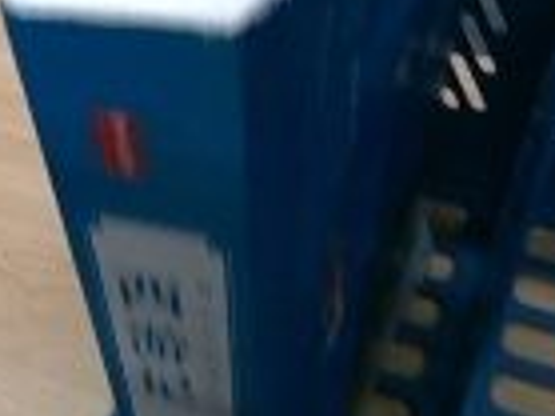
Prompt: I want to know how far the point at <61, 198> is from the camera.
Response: 4.5 inches

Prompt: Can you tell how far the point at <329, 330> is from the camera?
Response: 7.7 inches

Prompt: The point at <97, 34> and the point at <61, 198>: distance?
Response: 1.3 inches

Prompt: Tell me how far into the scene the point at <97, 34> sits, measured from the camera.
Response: 3.5 inches

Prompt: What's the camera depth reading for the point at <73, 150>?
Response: 4.2 inches

